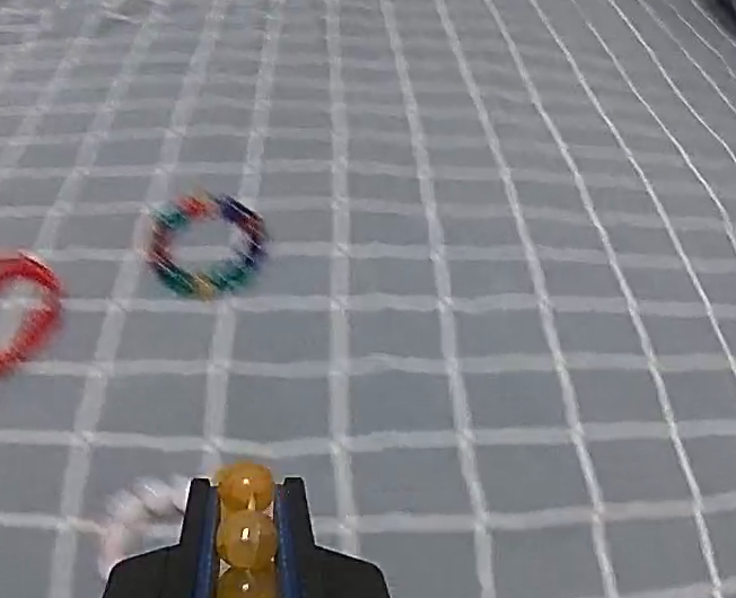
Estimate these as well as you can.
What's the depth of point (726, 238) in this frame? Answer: 39 cm
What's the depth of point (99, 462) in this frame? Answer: 24 cm
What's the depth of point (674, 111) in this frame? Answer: 51 cm
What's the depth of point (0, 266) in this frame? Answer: 31 cm
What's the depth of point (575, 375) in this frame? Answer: 30 cm
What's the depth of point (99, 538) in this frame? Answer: 22 cm
